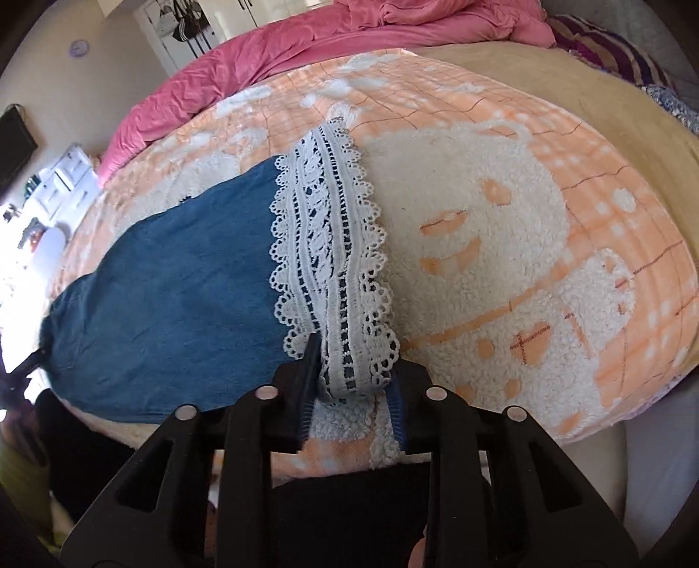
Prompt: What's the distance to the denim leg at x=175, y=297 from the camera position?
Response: 0.169 m.

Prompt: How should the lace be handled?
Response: Gently, without snagging it

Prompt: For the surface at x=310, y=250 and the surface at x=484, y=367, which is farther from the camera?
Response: The surface at x=310, y=250.

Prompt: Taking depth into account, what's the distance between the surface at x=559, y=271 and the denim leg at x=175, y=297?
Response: 0.246 m.

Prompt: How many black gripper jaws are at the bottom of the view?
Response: There are two black gripper jaws.

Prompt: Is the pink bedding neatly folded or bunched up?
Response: The pink bedding is bunched up.

